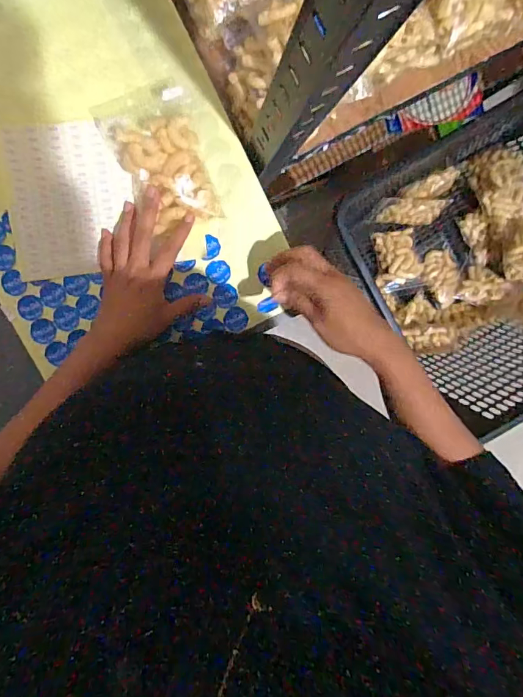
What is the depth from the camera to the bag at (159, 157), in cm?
45.6
